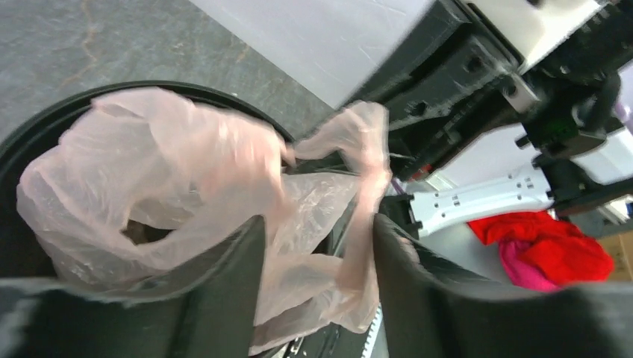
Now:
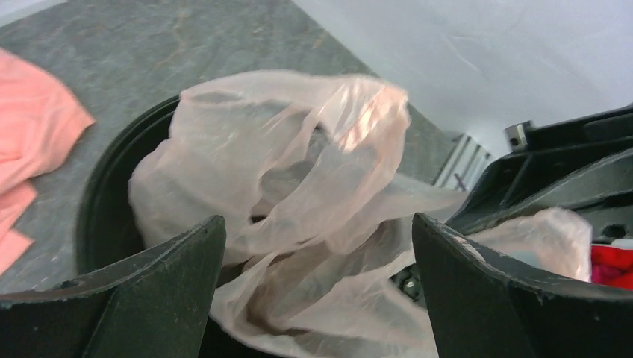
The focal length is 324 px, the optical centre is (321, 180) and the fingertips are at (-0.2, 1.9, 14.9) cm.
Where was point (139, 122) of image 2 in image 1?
[35, 122]
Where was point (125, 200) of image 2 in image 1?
[14, 207]
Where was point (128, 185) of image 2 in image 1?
[16, 191]
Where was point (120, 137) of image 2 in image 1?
[13, 136]
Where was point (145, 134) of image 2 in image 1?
[46, 133]
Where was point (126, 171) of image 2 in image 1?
[17, 174]
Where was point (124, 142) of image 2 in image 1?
[19, 141]
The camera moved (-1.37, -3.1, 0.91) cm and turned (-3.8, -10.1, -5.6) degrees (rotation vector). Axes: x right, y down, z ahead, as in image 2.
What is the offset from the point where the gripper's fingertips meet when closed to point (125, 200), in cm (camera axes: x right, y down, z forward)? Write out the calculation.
Same point in image 1: (14, 207)
Lens distortion: small
With the camera's turn undone = (14, 207) rotated by (3.8, 10.1, 5.6) degrees = (108, 160)
Parallax in y = 160 - 200 = -40 px
Pixels from centre = 160 - 180 = -20 px
Depth = (focal length × move down - pixels from centre × move ahead) / parallax = (324 × (-3.1) - (-20) × 0.91) / (-40) = (-1004.4 - (-18.2)) / (-40) = -986.2 / (-40) = 24.7 cm
Right of the camera ≈ -15.2 cm
Down from the camera ≈ 1.6 cm
From the fingertips = (right, down, depth) - fingertips = (-15.2, 1.6, 24.7) - (-0.2, 1.9, 14.9) = (-15.0, -0.3, 9.8) cm
Between the fingers? no
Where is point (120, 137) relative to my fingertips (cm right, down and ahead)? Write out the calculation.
Same point in image 1: (13, 136)
Lens distortion: small
With the camera's turn undone = (13, 136) rotated by (3.8, 10.1, 5.6) degrees = (110, 97)
Parallax in y = 97 - 137 = -40 px
Pixels from centre = 97 - 180 = -83 px
Depth = (focal length × move down - pixels from centre × move ahead) / parallax = (324 × (-3.1) - (-83) × 0.91) / (-40) = (-1004.4 - (-75.53)) / (-40) = -928.87 / (-40) = 23.2 cm
Right of the camera ≈ -14.6 cm
Down from the camera ≈ -3.1 cm
From the fingertips = (right, down, depth) - fingertips = (-14.6, -3.1, 23.2) - (-0.2, 1.9, 14.9) = (-14.4, -5.0, 8.3) cm
Between the fingers? no
